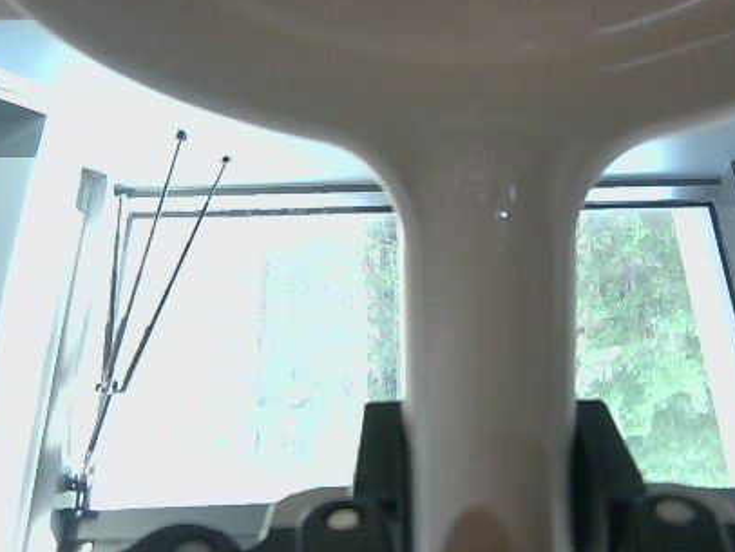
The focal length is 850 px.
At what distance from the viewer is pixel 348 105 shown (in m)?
0.150

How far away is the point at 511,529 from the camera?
0.429 ft

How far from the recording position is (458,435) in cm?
13.5

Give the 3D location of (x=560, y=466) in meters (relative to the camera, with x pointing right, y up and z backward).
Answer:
(0.031, -0.030, -0.135)

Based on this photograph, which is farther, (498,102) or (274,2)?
(274,2)

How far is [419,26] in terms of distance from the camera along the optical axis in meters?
0.176

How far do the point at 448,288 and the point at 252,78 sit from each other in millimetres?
54

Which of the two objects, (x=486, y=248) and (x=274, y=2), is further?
(x=274, y=2)

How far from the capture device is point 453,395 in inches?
5.36

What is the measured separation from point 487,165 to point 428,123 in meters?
0.013

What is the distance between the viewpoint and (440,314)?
140mm

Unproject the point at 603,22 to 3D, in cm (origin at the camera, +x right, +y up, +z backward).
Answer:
(4.8, 5.2, -16.8)

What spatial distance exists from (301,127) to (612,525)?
0.273 feet

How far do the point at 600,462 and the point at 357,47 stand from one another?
9.6 centimetres

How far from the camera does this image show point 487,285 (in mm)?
137

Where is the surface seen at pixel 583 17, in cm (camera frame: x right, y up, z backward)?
(4.4, 5.3, -16.9)

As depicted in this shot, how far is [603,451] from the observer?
130mm

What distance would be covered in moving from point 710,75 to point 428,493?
8.8 cm

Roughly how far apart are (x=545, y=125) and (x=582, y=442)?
2.11 inches

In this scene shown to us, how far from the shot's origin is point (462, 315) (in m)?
0.138

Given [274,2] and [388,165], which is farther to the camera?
[274,2]
